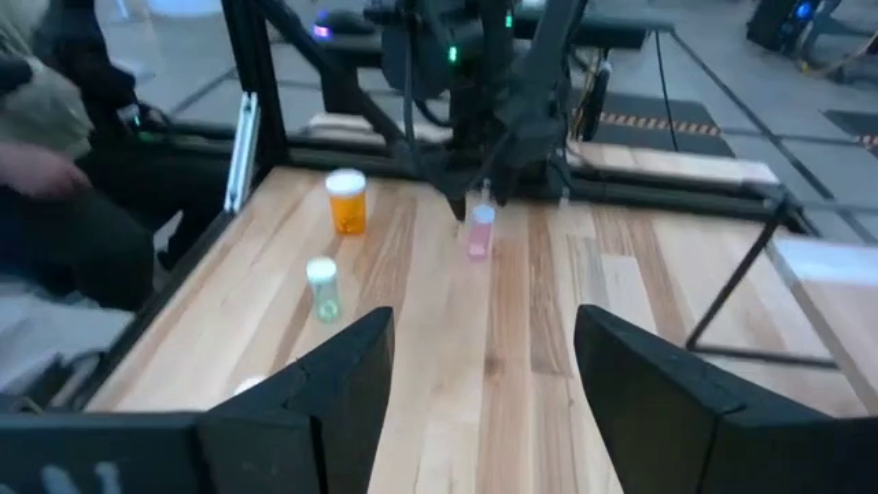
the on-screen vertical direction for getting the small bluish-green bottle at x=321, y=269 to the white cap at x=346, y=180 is up
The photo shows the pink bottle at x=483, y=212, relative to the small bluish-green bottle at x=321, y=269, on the right.
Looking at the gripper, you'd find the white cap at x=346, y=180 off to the left in this shot.
